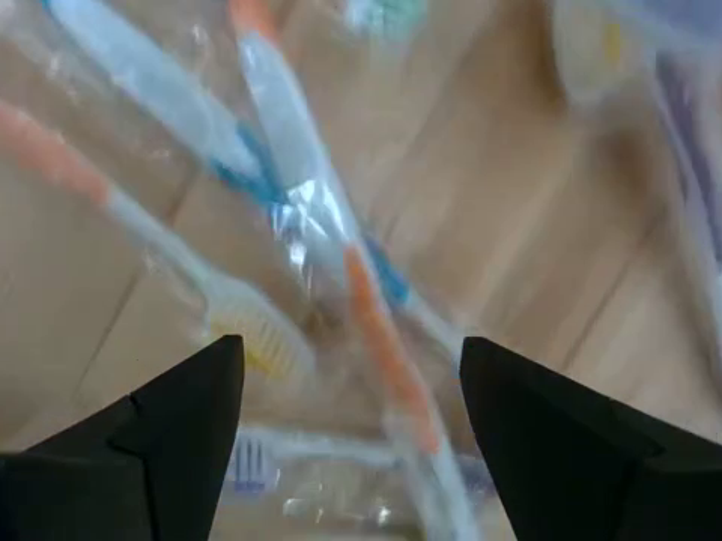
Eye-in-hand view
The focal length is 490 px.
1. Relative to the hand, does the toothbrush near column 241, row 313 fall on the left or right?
Left.
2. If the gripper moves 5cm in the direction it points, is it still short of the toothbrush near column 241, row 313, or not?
No.
